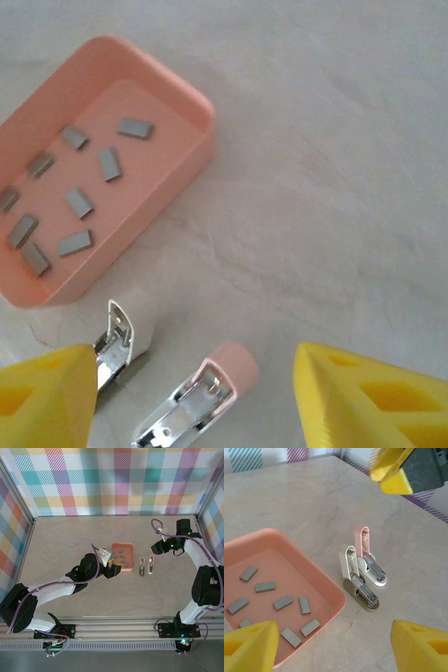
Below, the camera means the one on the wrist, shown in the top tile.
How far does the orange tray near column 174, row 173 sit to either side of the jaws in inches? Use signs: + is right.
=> -0.4
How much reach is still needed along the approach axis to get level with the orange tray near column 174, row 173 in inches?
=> 6.1
